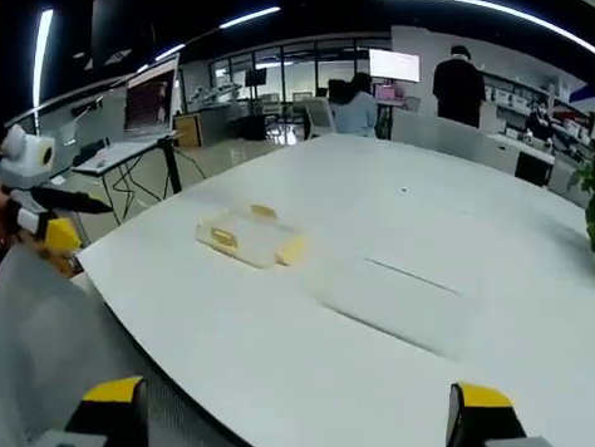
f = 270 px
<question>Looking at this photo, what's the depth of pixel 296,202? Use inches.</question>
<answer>The camera is 21.8in from pixel 296,202.</answer>
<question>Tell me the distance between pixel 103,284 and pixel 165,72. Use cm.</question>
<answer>Around 61.5cm.</answer>
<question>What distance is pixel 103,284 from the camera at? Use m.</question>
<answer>Maybe 0.347m.</answer>
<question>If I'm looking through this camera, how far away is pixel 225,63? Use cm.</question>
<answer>The depth is 517.0cm.</answer>
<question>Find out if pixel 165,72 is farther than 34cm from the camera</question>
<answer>Yes</answer>
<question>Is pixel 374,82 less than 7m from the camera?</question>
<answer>Yes</answer>
